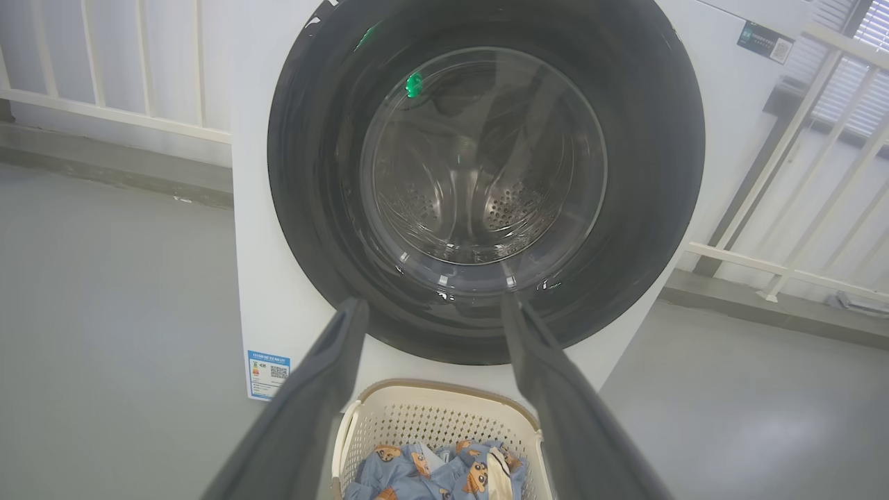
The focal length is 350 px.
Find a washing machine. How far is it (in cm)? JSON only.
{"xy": [489, 143], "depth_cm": 41.8}
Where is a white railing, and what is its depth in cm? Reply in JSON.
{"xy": [143, 122], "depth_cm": 108.6}
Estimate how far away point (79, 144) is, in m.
1.135
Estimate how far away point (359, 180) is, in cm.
40.3
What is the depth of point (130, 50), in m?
0.991
